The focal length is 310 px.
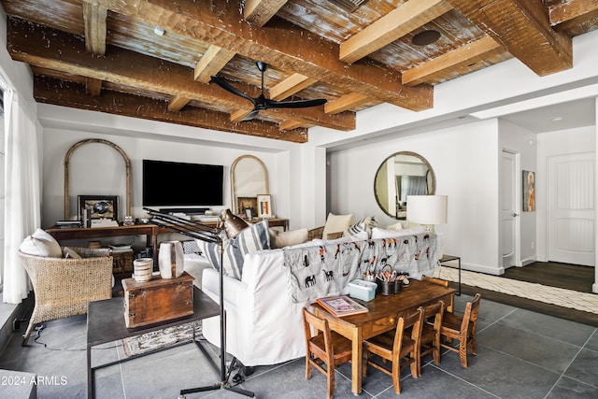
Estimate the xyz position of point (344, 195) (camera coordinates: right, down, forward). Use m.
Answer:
(1.05, -0.09, 7.08)

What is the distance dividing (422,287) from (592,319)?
1958mm

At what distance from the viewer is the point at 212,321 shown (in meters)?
2.32

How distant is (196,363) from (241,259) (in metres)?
0.82

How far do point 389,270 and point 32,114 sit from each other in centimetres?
415

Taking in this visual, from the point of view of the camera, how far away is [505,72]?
3.15 metres

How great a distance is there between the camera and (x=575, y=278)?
4.40 m

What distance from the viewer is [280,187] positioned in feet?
21.2

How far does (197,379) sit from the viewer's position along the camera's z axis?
1962 mm

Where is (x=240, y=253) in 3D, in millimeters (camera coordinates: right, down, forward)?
(-402, 373, 2104)

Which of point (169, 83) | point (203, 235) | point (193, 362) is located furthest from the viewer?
point (169, 83)

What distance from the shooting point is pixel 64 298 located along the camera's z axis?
2.53 m

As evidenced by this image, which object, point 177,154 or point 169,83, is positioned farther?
point 177,154

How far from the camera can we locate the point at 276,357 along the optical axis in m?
2.02

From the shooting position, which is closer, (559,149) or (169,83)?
(169,83)

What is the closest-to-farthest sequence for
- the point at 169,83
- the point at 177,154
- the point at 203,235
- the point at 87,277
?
the point at 203,235 < the point at 87,277 < the point at 169,83 < the point at 177,154

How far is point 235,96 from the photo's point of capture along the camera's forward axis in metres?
3.84

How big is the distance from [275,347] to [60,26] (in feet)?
10.2

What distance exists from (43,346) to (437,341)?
2.99m

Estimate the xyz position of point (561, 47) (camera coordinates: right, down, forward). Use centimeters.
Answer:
(214, -125, 250)

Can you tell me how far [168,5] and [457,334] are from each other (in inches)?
112

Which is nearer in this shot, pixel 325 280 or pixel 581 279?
pixel 325 280

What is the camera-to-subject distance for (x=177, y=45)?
2.84 metres
